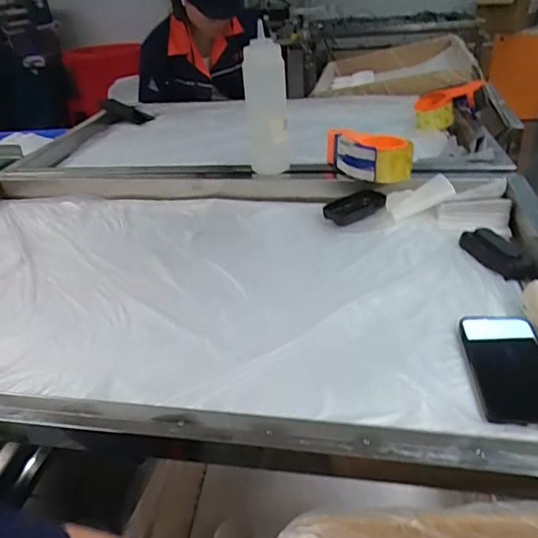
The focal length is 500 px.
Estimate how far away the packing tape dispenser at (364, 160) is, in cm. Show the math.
Opposite edges: (326, 151), (412, 163)
Actual span ≈ 15.7 cm
Apparent span = sqrt((412 - 326)^2 + (163 - 151)^2) = 87 px
Distance = focal length * actual span / apparent span = 500 * 15.7 / 87 = 90.2 cm
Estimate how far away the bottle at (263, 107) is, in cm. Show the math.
Opposite edges: (260, 19), (269, 174)
Actual span ≈ 28.0 cm
Apparent span = sqrt((269 - 260)^2 + (174 - 19)^2) = 155 px
Distance = focal length * actual span / apparent span = 500 * 28.0 / 155 = 90.3 cm
